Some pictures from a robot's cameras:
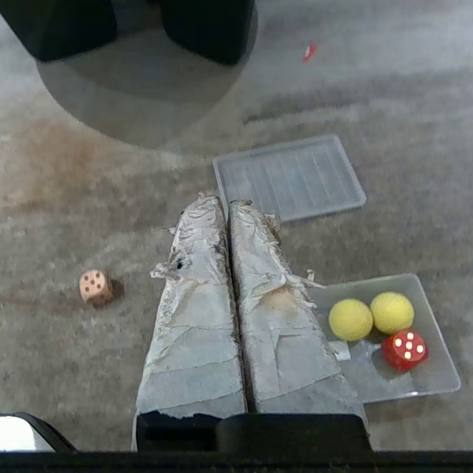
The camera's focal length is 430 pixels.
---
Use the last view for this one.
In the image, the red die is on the right.
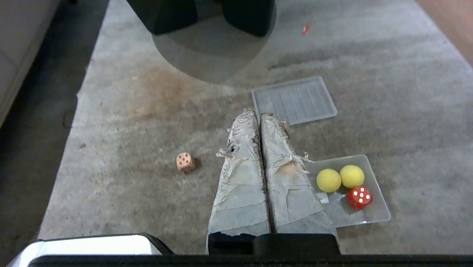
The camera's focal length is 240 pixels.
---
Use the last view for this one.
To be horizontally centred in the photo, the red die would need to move left.
